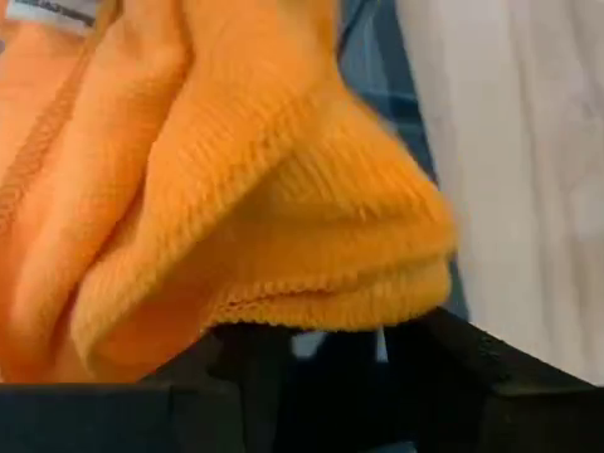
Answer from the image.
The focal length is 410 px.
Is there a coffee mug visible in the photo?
No, there is no coffee mug in view.
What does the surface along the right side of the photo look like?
It is a pale, light beige surface with a wood-like look.
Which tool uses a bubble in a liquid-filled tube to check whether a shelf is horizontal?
A spirit level
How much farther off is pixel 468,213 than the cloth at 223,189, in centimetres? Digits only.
5.9
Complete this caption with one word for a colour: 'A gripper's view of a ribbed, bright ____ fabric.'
Orange
